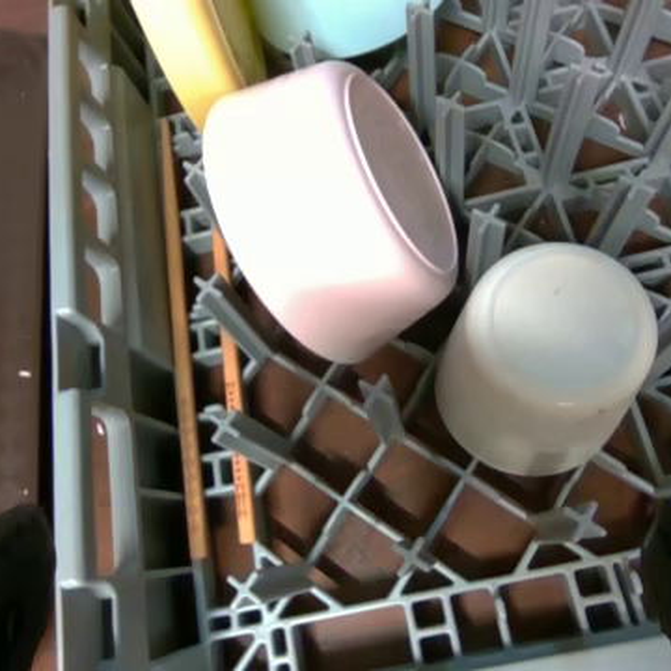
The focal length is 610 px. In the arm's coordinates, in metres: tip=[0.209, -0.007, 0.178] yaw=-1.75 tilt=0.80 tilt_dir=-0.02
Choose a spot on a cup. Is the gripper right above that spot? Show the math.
Cup: at (550, 351)
Going straight down, the gripper lands at: (407, 559)
Offset right in the picture ≈ 0.050 m
Offset up in the picture ≈ 0.059 m
Picture right, in the arm's axes = (cos(yaw), sin(yaw)) = (cos(-1.75), sin(-1.75)) = (-0.178, -0.984)
Picture up, in the arm's axes = (-sin(yaw), cos(yaw)) = (0.984, -0.178)
Move = offset right * picture right + offset up * picture up = 0.050 * (-0.178, -0.984) + 0.059 * (0.984, -0.178) = (0.049, -0.060) m
New position = tip + move = (0.209, -0.007) + (0.049, -0.060) = (0.258, -0.067) m
Length of the move = sqrt(0.049^2 + (-0.060)^2) = 0.077 m
Lined up (within 0.02 m)? 0.077 >= 0.02, so no
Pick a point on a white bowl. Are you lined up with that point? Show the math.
White bowl: at (327, 194)
Going straight down, the gripper lands at: (407, 559)
Offset right in the picture ≈ -0.015 m
Offset up in the picture ≈ 0.107 m
Picture right, in the arm's axes = (cos(yaw), sin(yaw)) = (cos(-1.75), sin(-1.75)) = (-0.178, -0.984)
Picture up, in the arm's axes = (-sin(yaw), cos(yaw)) = (0.984, -0.178)
Move = offset right * picture right + offset up * picture up = -0.015 * (-0.178, -0.984) + 0.107 * (0.984, -0.178) = (0.108, -0.004) m
New position = tip + move = (0.209, -0.007) + (0.108, -0.004) = (0.317, -0.011) m
Length of the move = sqrt(0.108^2 + (-0.004)^2) = 0.108 m
Lined up (within 0.02 m)? 0.108 >= 0.02, so no
